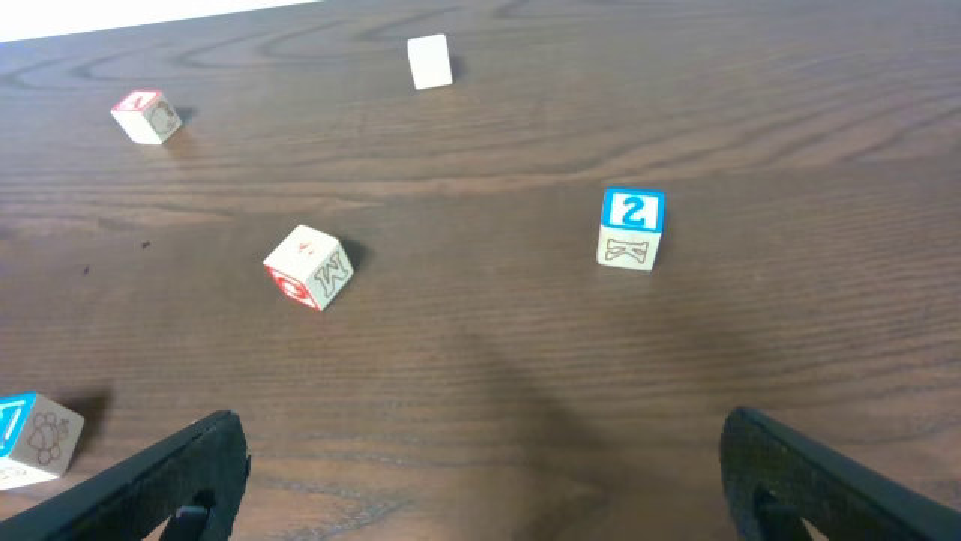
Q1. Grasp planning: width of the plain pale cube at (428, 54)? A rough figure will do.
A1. About 31 mm

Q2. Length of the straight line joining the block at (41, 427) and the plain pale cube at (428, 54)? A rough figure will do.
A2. About 334 mm

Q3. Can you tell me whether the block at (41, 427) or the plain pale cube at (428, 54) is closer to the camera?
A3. The block

